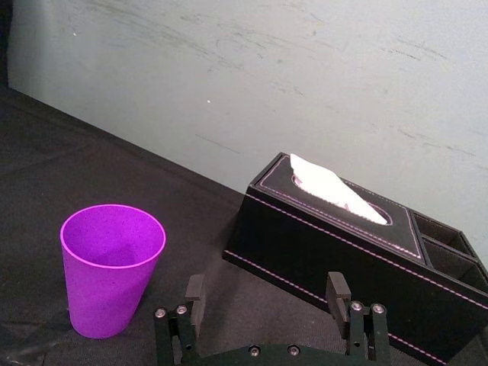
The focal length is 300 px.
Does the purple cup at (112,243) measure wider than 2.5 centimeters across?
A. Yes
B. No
A
